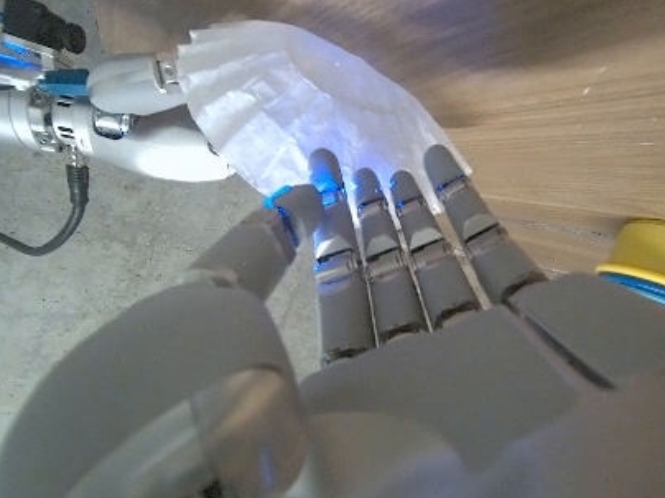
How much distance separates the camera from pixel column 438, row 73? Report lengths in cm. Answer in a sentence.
The camera sees pixel column 438, row 73 at a depth of 22 centimetres.

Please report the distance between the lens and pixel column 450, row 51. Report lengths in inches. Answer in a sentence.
Measured from the camera, pixel column 450, row 51 is 7 inches away.

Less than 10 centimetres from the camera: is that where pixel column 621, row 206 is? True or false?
false

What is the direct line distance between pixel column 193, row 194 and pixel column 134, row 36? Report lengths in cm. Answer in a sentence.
A straight line from pixel column 193, row 194 to pixel column 134, row 36 would be 46 centimetres long.

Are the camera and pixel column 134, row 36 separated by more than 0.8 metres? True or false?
false

